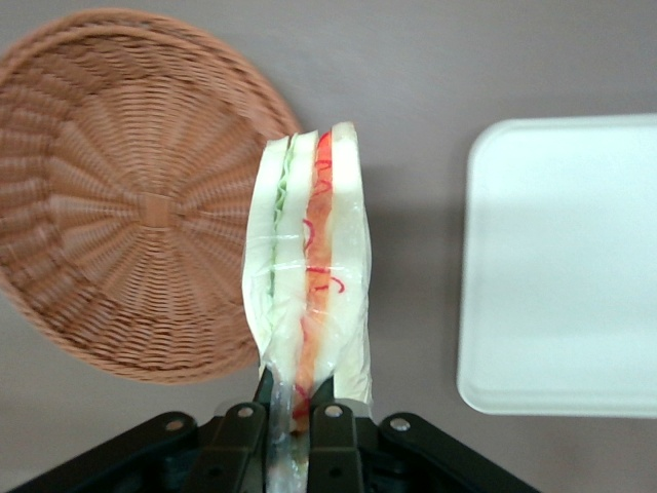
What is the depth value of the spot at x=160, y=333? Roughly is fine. 37 centimetres.
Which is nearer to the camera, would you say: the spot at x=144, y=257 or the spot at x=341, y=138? The spot at x=341, y=138.
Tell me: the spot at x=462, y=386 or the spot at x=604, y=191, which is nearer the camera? The spot at x=604, y=191.
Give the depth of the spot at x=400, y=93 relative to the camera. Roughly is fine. 32 centimetres.
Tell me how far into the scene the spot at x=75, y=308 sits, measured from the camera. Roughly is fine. 36 centimetres.
